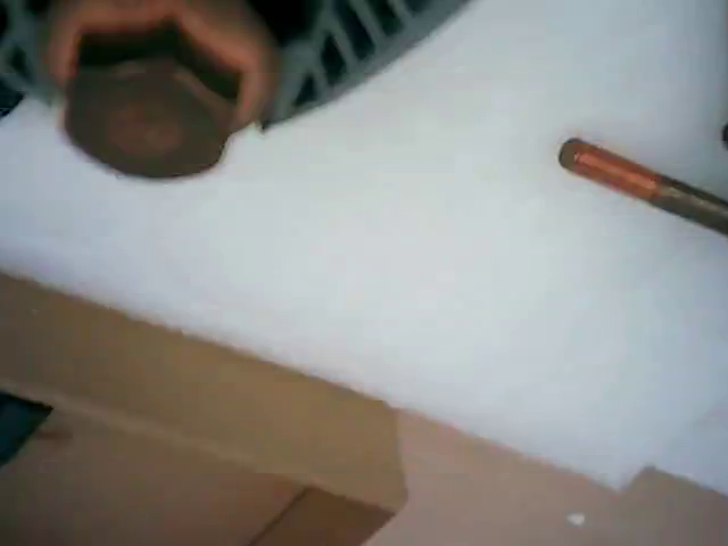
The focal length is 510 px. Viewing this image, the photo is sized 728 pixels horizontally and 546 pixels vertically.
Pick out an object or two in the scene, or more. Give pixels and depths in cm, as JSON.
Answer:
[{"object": "brown bolt", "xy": [147, 120], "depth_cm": 6.5}]

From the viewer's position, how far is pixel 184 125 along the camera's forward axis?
0.07m

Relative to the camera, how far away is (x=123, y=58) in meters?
0.06

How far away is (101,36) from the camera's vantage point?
6.2cm
